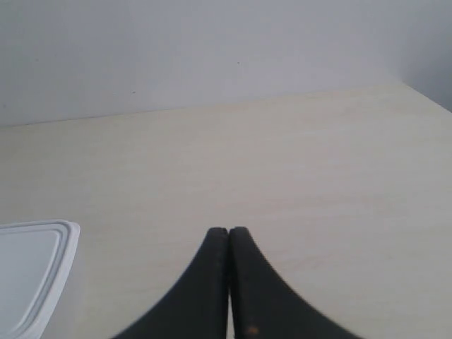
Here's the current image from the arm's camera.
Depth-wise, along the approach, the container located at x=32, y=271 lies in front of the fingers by 125 mm.
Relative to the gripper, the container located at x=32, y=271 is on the left.
